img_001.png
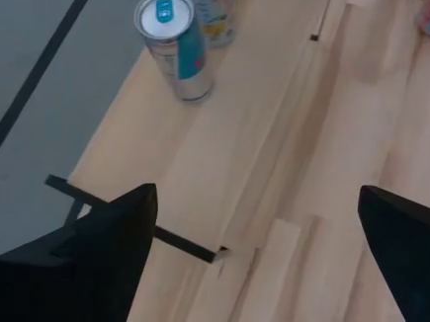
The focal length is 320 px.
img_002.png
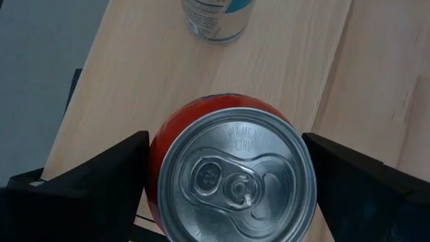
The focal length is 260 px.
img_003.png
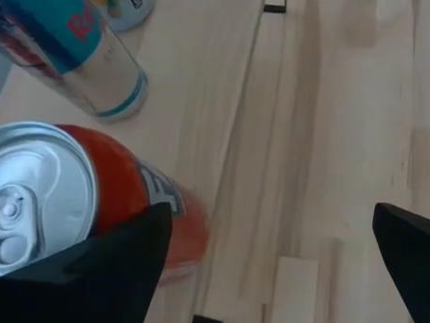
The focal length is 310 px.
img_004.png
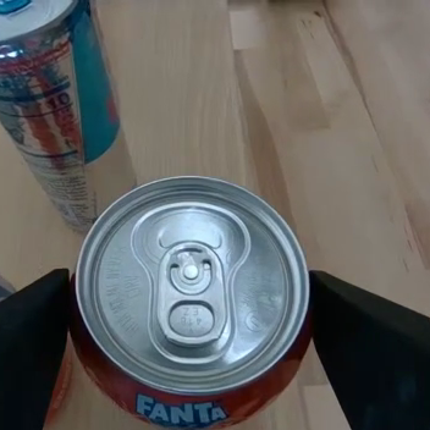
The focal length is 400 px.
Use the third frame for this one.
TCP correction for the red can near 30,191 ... left by 7.6 cm, up by 1.7 cm
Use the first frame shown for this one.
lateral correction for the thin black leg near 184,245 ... left
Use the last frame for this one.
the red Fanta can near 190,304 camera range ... 9.0 cm
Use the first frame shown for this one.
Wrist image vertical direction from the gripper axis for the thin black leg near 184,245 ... down
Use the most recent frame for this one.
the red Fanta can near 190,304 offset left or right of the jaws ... left by 0.4 cm
